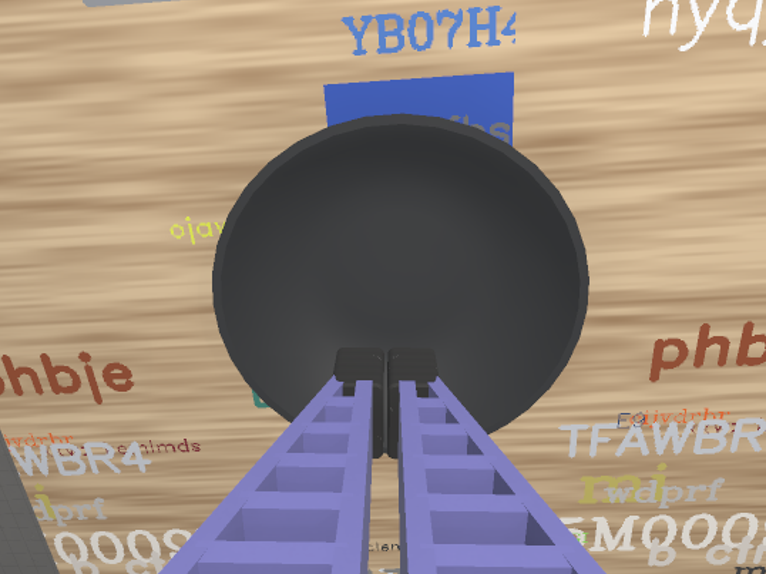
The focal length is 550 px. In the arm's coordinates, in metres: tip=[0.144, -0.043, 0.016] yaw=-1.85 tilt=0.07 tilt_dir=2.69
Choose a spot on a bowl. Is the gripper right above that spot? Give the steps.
Bowl: at (402, 265)
Spot straight below the gripper: (389, 244)
Gap right in the image ≈ 0.005 m
Gap up in the image ≈ -0.008 m
Image right, in the arm's axes = (cos(yaw), sin(yaw)) = (cos(-1.85), sin(-1.85)) = (-0.276, -0.961)
Image up, in the arm's axes = (-sin(yaw), cos(yaw)) = (0.961, -0.276)
Move = gap right × image right + gap up × image up = 0.005 × (-0.276, -0.961) + (-0.008) × (0.961, -0.276) = (-0.009, -0.003) m
Goal = tip + move = (0.144, -0.043) + (-0.009, -0.003) = (0.135, -0.046) m
Length of the move = √((-0.009)² + (-0.003)²) = 0.009 m
Lined up (within 0.02 m)? 0.009 < 0.02, so yes
